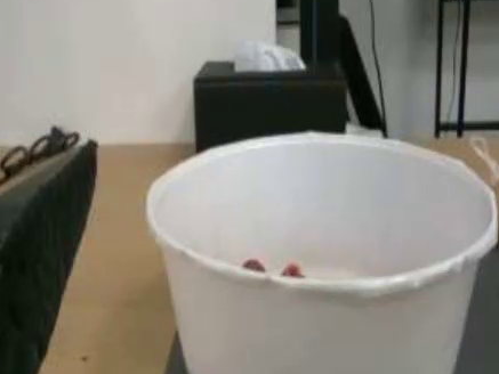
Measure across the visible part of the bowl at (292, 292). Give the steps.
Real size ≈ 17.2 cm
Opposite edges: (170, 292), (472, 292)
Size in the image = 472 - 170 = 302 px
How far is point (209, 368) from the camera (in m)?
0.321
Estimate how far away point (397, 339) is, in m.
0.288
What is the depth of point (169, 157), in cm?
78.6
